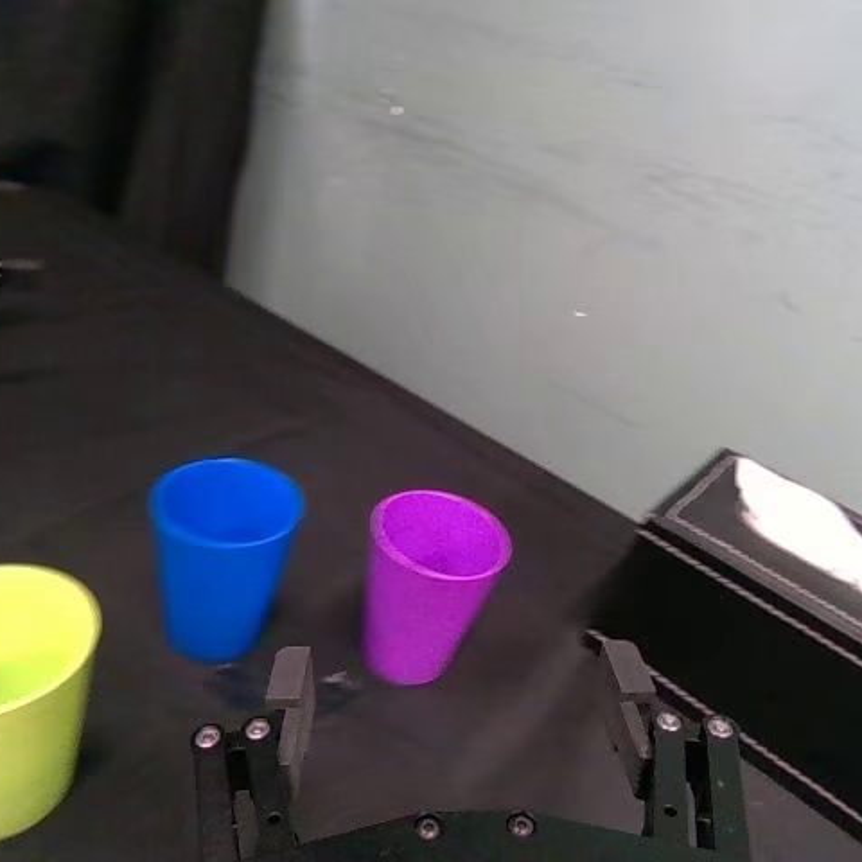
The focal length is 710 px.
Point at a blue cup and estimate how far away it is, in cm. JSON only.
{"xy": [227, 516], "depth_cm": 34.9}
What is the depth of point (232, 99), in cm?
86.7
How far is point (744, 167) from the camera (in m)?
0.641
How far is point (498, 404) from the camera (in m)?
0.882
